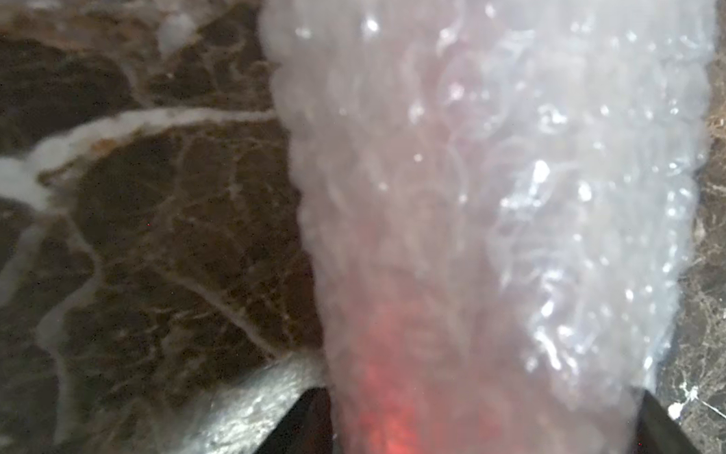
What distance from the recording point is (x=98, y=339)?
0.113 m

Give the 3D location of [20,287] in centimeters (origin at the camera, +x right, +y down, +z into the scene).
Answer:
(-6.2, 0.9, 10.7)

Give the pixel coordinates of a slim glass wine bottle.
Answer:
(392, 427)

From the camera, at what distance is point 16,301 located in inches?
4.23

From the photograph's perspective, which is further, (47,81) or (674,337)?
(674,337)

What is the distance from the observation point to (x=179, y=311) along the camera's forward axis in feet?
0.378

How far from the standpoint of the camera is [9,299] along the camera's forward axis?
10.7 cm

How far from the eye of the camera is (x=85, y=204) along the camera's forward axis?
106mm

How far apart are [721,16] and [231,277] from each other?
18.3 cm

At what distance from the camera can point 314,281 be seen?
121 millimetres

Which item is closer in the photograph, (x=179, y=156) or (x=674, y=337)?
(x=179, y=156)

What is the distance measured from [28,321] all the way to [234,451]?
0.050 metres

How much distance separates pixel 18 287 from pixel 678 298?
19.2cm

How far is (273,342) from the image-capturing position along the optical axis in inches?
4.82

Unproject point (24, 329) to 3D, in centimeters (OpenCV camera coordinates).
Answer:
(-6.2, 1.7, 10.9)

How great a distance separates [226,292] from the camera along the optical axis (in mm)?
117

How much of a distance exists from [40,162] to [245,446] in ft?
0.237
